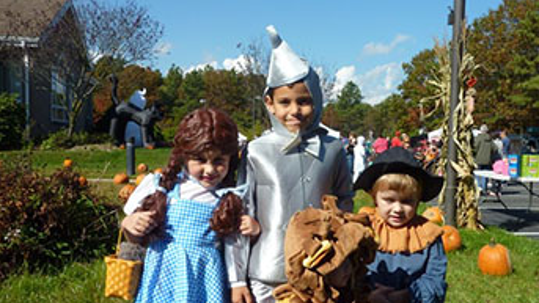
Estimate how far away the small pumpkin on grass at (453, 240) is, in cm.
741.8
